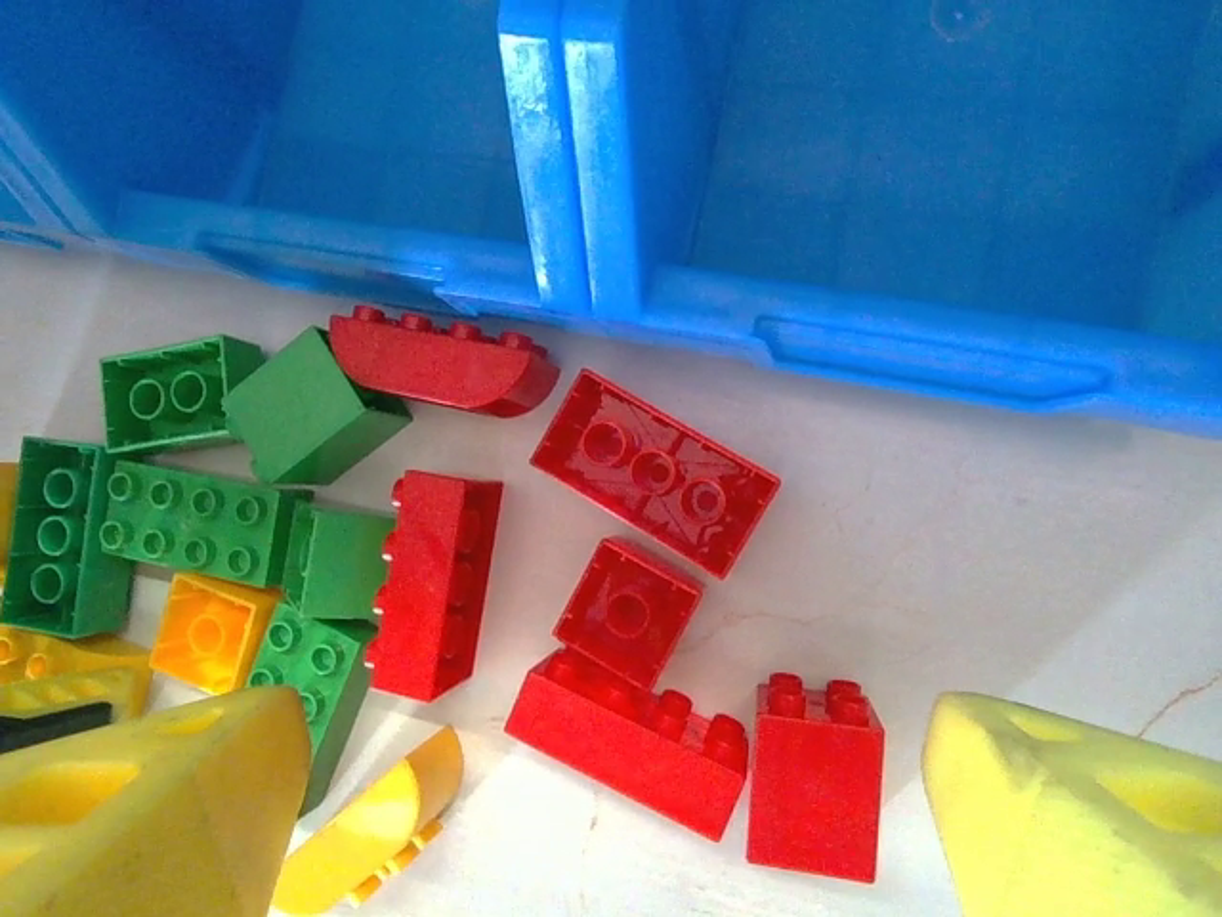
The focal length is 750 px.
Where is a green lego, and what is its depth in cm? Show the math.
Location: (184, 520)
Edge pixels: (193, 571), (210, 477)
Span in pixels = √((210 - 193)² + (571 - 477)²) = 96 px
True span ≈ 3.0 cm
Distance from the camera = focal length × true span / span in pixels = 750 × 3.0 / 96 = 23.4 cm
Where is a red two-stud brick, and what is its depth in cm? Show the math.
Location: (816, 772)
Edge pixels: (753, 772), (881, 782)
Span in pixels = √((881 - 753)² + (782 - 772)²) = 128 px
True span ≈ 3.1 cm
Distance from the camera = focal length × true span / span in pixels = 750 × 3.1 / 128 = 18.2 cm
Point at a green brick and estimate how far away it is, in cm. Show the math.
Location: (308, 425)
Edge pixels: (269, 360), (351, 466)
Span in pixels = √((351 - 269)² + (466 - 360)²) = 134 px
True span ≈ 4.2 cm
Distance from the camera = focal length × true span / span in pixels = 750 × 4.2 / 134 = 23.5 cm
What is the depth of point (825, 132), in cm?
22.2
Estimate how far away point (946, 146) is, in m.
0.21
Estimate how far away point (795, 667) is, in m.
0.22
